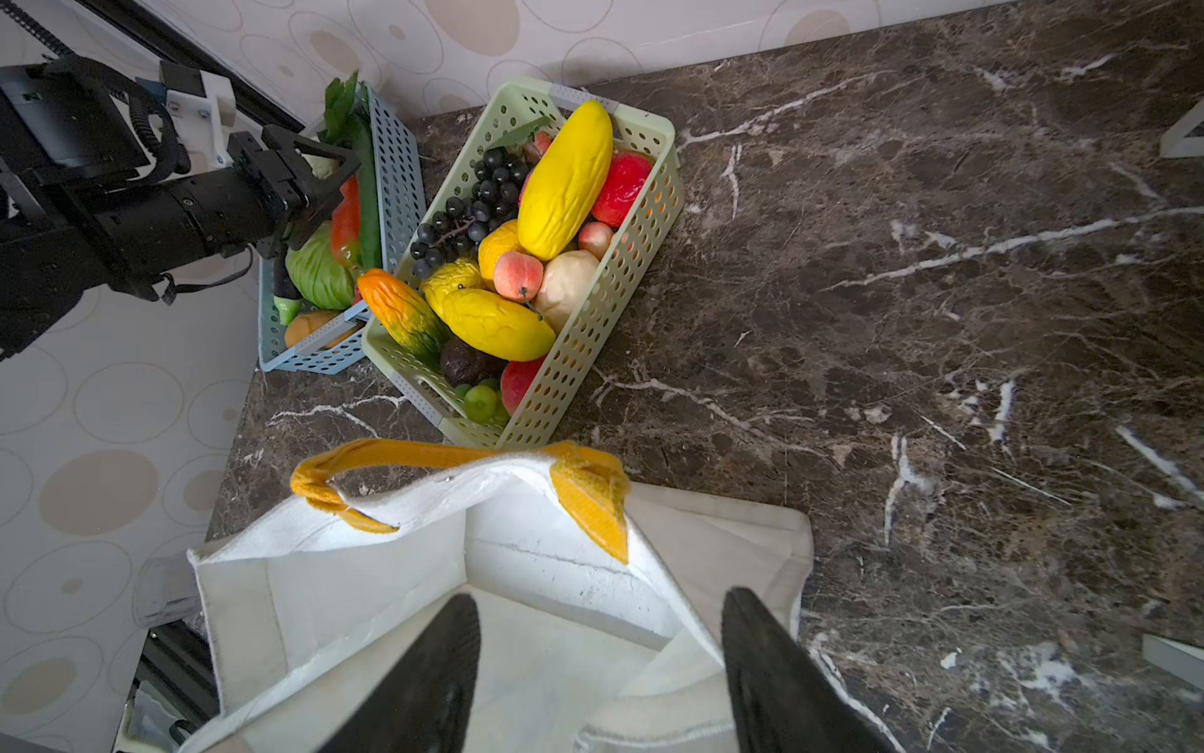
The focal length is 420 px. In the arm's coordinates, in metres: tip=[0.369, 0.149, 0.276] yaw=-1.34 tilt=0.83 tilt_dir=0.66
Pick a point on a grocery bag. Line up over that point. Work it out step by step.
Grocery bag: at (574, 582)
Where the gripper would land: (662, 575)
Offset right in the image ≈ -0.137 m
Offset up in the image ≈ -0.042 m
Image right, in the arm's axes = (cos(yaw), sin(yaw)) = (cos(-1.34), sin(-1.34)) = (0.229, -0.973)
Image up, in the arm's axes = (-sin(yaw), cos(yaw)) = (0.973, 0.229)
Move = offset right · image right + offset up · image up = -0.137 · (0.229, -0.973) + (-0.042) · (0.973, 0.229) = (-0.072, 0.124) m
Target = tip + move = (0.369, 0.149) + (-0.072, 0.124) = (0.297, 0.273) m
Distance to move = √((-0.072)² + 0.124²) = 0.143 m
Lined up already (within 0.02 m)? 0.143 ≥ 0.02, so no
